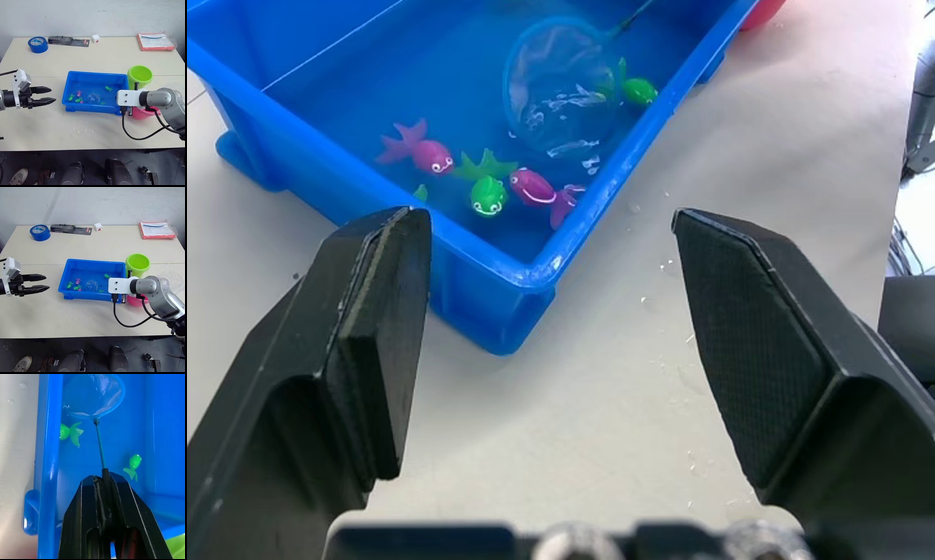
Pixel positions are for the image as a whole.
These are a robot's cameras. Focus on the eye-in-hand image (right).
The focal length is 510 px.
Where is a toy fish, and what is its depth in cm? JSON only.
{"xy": [487, 190], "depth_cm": 24.3}
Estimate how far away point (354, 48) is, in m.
0.273
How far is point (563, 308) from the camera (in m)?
0.254
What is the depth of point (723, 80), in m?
0.369
